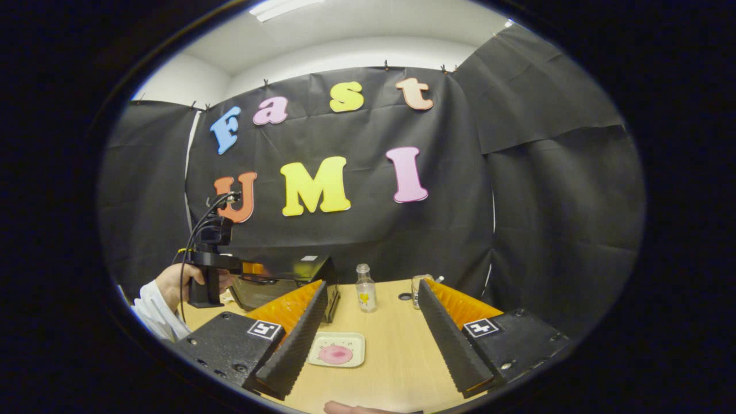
How long would a straight line from the spot at x=467, y=130 to the spot at x=449, y=243 be?
Options: 693 millimetres | 1481 millimetres
-> 693 millimetres
Range to the spot at x=487, y=124?
Options: 714 millimetres | 1090 millimetres
-> 714 millimetres
Estimate depth: the spot at x=467, y=130.
Options: 1212 millimetres | 824 millimetres
-> 824 millimetres
I want to know how far the spot at x=287, y=80 is from the camera.
Options: 1658 millimetres | 806 millimetres
-> 806 millimetres
